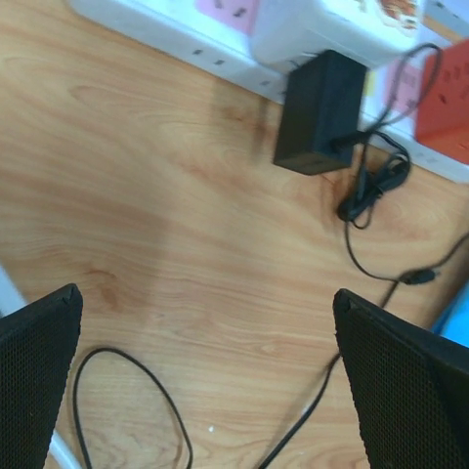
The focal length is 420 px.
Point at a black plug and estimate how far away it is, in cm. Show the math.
Location: (318, 112)
Opposite edges: (310, 174), (331, 51)
Size in pixels = sqrt((331 - 310)**2 + (174 - 51)**2) = 125 px
Real size ~ 5.7 cm
Distance = focal length * real size / size in pixels = 420 * 5.7 / 125 = 19.2 cm
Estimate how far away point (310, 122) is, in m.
0.188
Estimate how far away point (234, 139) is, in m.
0.243
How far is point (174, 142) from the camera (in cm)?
22.7
